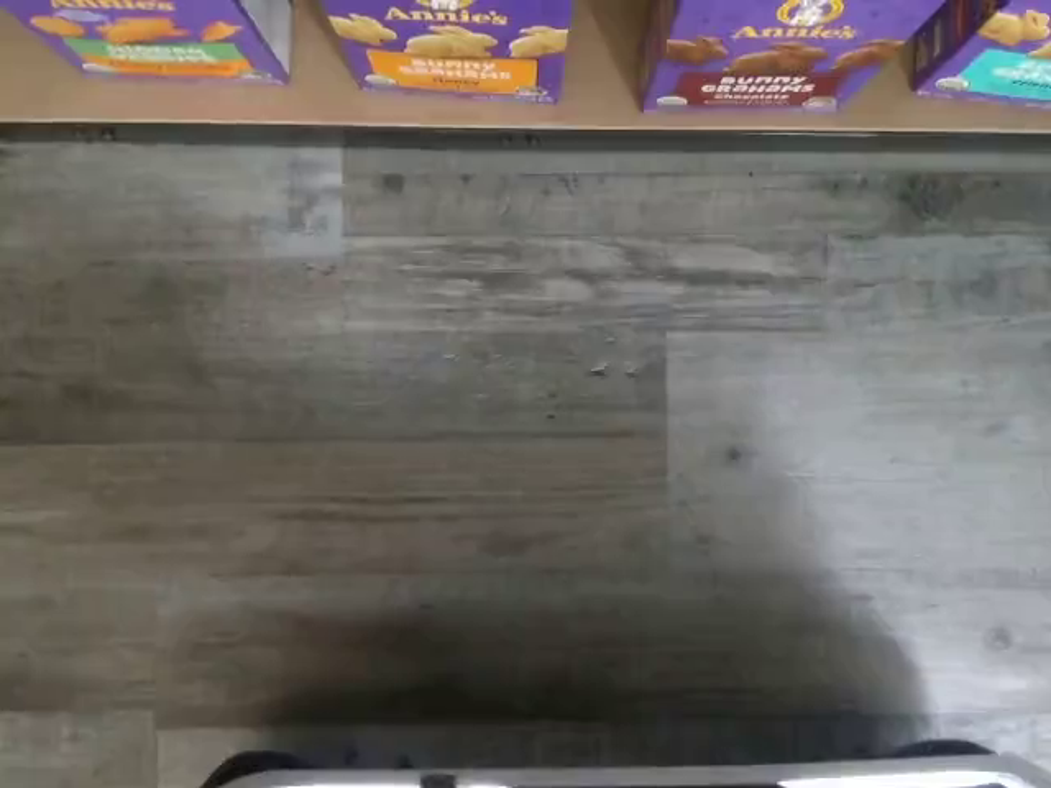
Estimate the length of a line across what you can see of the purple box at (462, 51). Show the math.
Physical span ≈ 13.6 cm
Edge pixels: (344, 51), (564, 51)
Span in the image = 564 - 344 = 220 px
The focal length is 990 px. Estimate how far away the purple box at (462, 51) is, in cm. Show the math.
Depth = focal length * physical span / span in the image = 990 * 13.6 / 220 = 61.2 cm
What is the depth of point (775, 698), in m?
0.759
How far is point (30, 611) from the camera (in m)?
0.745
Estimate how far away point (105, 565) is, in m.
0.748
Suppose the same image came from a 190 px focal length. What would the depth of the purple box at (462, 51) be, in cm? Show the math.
Depth = focal length * physical span / span in the image = 190 * 13.6 / 220 = 11.7 cm
